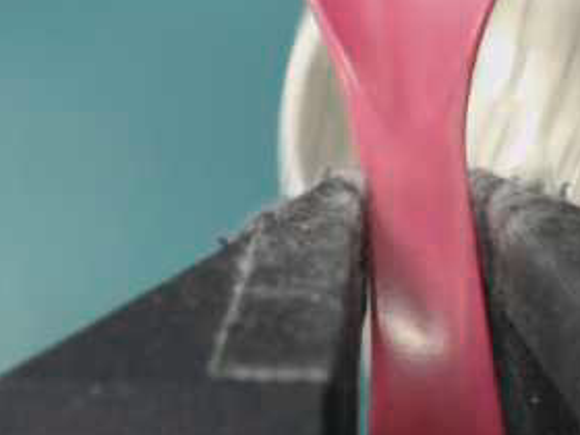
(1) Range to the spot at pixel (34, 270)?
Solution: ~25.5 cm
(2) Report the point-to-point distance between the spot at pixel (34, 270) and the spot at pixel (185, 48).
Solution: ~5.5 cm
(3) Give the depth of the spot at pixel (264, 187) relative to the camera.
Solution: ~25.7 cm
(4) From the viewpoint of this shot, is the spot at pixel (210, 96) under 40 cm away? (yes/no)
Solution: Yes
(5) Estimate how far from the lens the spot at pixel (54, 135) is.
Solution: ~26.9 cm
